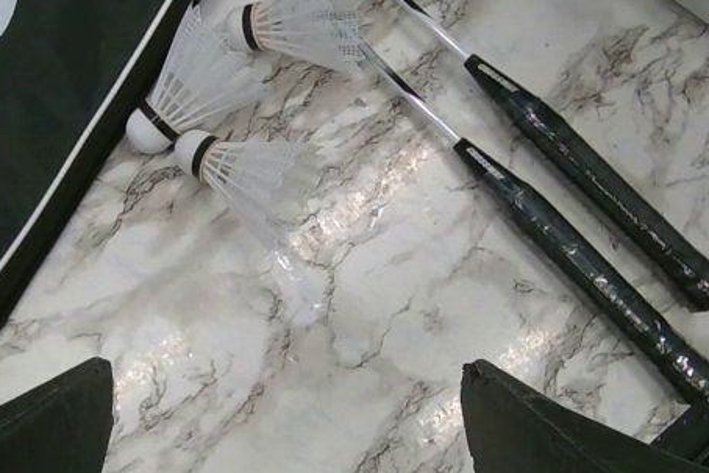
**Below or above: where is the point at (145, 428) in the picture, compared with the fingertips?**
Below

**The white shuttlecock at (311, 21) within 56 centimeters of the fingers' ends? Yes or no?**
Yes

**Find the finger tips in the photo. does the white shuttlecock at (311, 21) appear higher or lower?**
Higher

